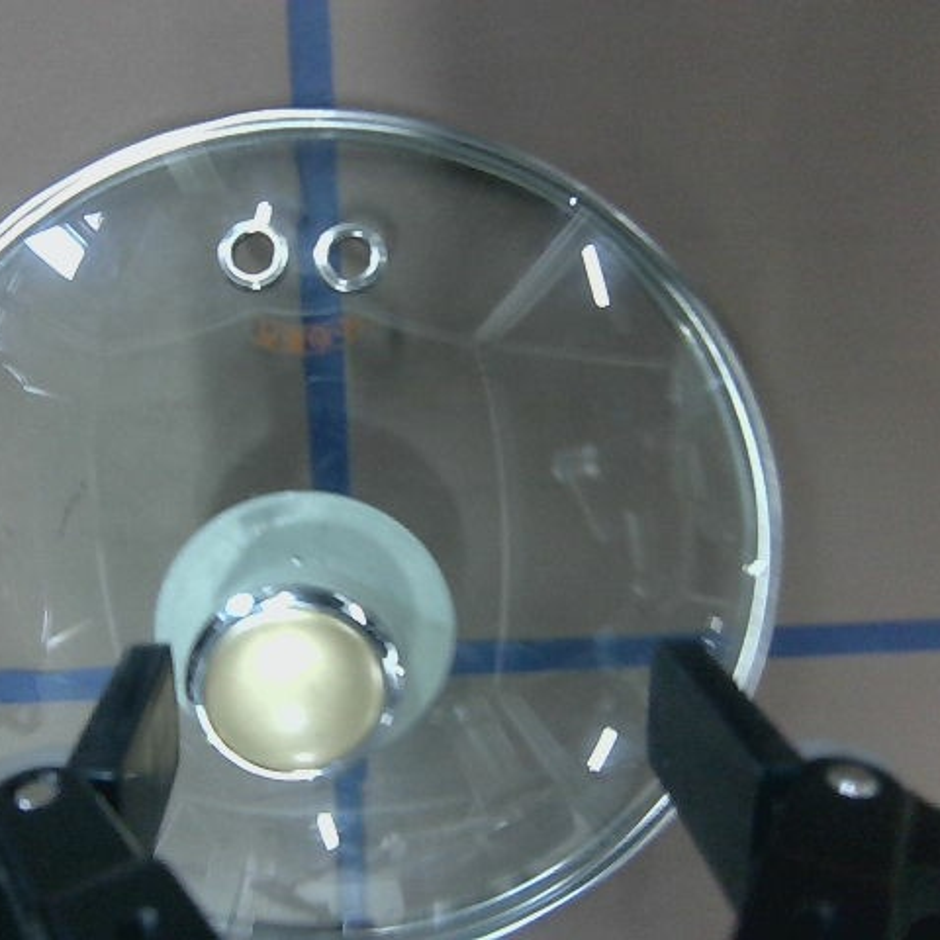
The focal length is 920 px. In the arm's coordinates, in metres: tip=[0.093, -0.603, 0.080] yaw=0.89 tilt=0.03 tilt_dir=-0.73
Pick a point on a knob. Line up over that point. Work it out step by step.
Knob: at (290, 678)
Where the gripper would land: (404, 593)
Error right in the picture ≈ -0.024 m
Error up in the picture ≈ -0.007 m
Picture right, in the arm's axes = (cos(yaw), sin(yaw)) = (cos(0.89), sin(0.89)) = (0.629, 0.777)
Picture up, in the arm's axes = (-sin(yaw), cos(yaw)) = (-0.777, 0.629)
Move = error right · picture right + error up · picture up = -0.024 · (0.629, 0.777) + (-0.007) · (-0.777, 0.629) = (-0.010, -0.023) m
Goal = tip + move = (0.093, -0.603) + (-0.010, -0.023) = (0.083, -0.626) m
Distance to move = √((-0.010)² + (-0.023)²) = 0.025 m
Already lined up (within 0.02 m)? 0.025 ≥ 0.02, so no
